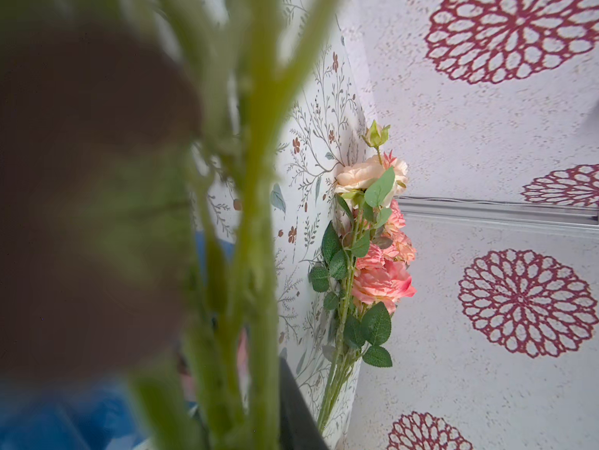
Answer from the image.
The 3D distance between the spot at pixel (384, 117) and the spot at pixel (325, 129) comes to 0.231 metres.
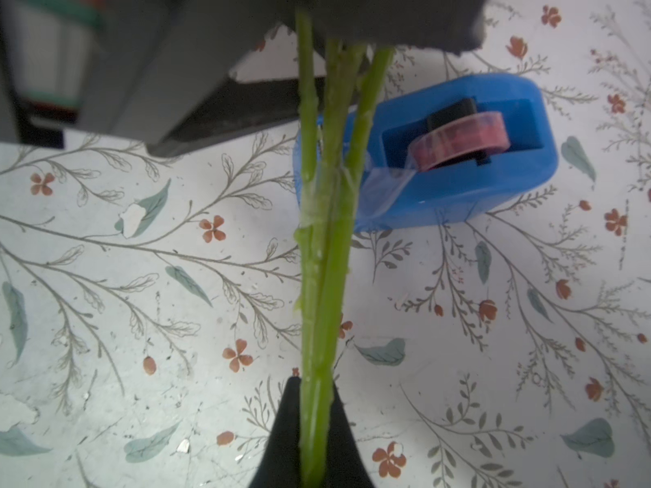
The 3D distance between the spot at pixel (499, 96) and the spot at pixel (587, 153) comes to 0.119 metres.
